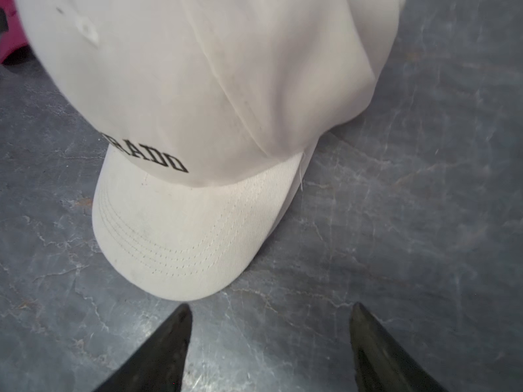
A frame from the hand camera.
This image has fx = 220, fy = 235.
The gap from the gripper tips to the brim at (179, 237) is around 9.1 centimetres.
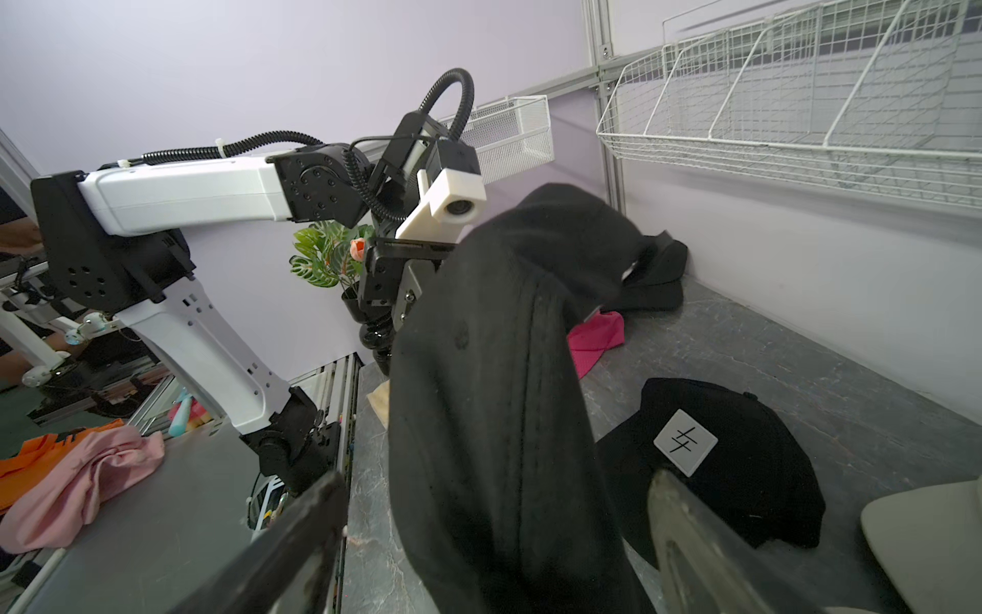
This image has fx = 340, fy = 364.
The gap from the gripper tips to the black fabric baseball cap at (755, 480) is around 35.0 centimetres.
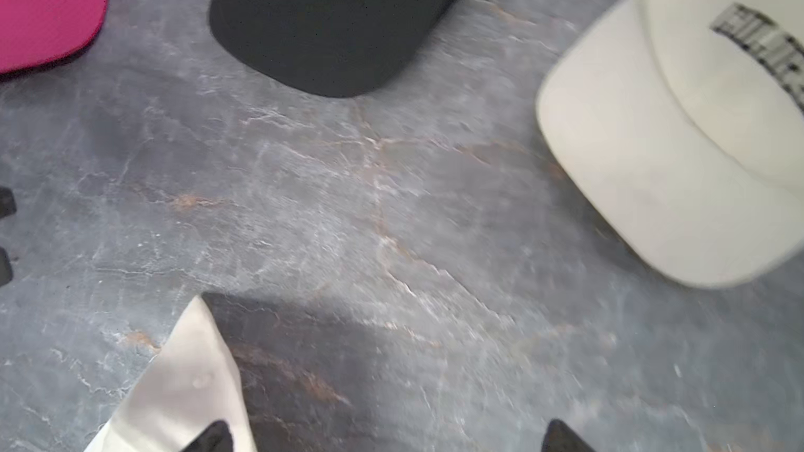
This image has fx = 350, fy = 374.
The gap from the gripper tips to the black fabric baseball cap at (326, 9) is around 25.7 centimetres.
